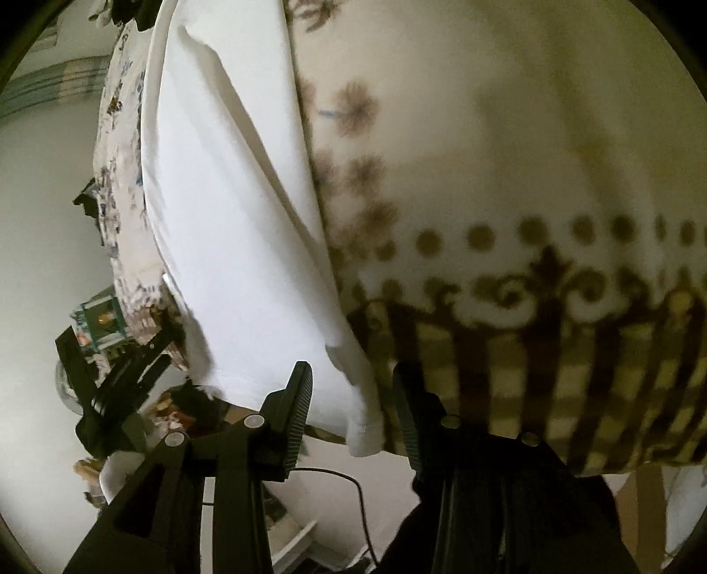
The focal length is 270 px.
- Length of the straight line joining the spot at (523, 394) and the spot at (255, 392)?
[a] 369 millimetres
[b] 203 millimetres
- b
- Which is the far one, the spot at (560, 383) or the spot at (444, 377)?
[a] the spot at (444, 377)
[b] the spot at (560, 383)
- a
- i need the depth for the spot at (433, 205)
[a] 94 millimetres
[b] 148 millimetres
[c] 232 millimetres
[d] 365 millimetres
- a
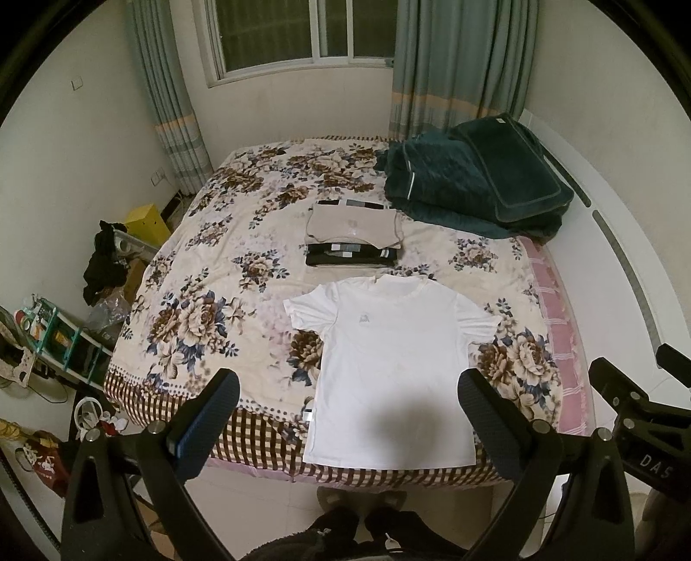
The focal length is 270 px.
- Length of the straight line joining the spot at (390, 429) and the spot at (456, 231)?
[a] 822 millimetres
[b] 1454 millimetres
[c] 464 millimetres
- a
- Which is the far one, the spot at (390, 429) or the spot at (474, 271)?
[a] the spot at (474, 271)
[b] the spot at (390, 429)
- a
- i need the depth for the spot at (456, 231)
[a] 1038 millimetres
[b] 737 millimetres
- a
